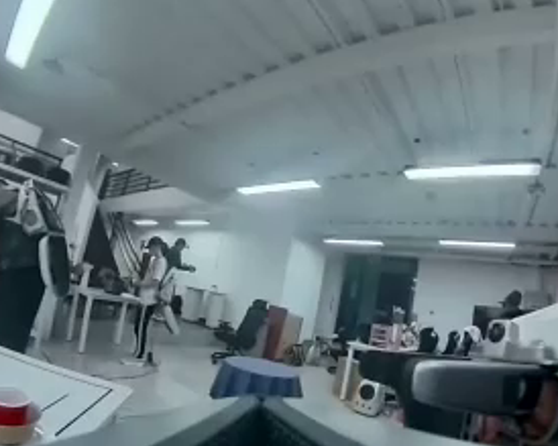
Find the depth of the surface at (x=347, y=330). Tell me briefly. The surface at (x=347, y=330) is at a depth of 5201 millimetres.
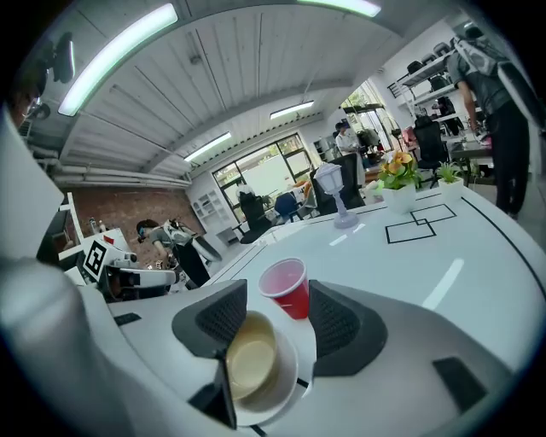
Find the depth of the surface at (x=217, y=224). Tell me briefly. The surface at (x=217, y=224) is at a depth of 4032 millimetres.
